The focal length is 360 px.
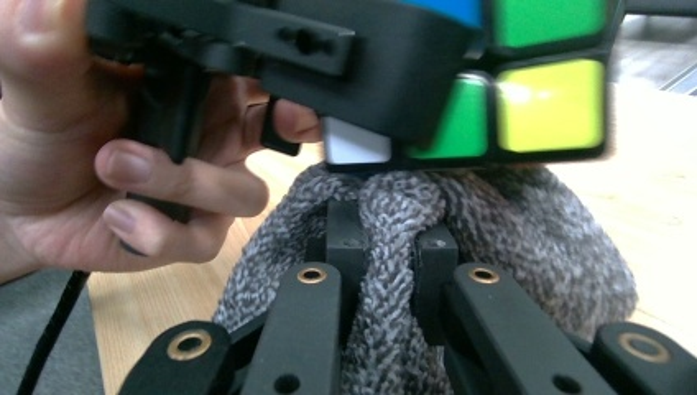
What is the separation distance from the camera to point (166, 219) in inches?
5.38

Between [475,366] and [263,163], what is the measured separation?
34.6cm

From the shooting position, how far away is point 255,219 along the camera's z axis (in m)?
0.303

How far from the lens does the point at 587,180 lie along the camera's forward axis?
296 mm

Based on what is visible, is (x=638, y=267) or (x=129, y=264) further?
(x=638, y=267)

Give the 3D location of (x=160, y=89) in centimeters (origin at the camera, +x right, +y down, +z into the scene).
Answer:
(-6.0, -3.5, 11.4)

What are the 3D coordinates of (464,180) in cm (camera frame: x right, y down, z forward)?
(2.8, -0.4, 8.6)

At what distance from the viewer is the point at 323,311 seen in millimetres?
62

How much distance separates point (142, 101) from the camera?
0.125 m

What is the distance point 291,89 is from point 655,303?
0.781ft

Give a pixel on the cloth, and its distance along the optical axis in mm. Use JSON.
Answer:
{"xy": [495, 239], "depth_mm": 88}

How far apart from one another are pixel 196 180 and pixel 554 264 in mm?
116

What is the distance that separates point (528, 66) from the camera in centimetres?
6.2

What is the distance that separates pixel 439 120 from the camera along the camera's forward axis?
6.8cm

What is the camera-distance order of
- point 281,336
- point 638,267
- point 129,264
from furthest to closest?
point 638,267 > point 129,264 > point 281,336

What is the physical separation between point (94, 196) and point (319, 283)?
0.411 feet

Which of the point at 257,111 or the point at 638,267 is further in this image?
the point at 638,267

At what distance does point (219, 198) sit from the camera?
0.449 ft
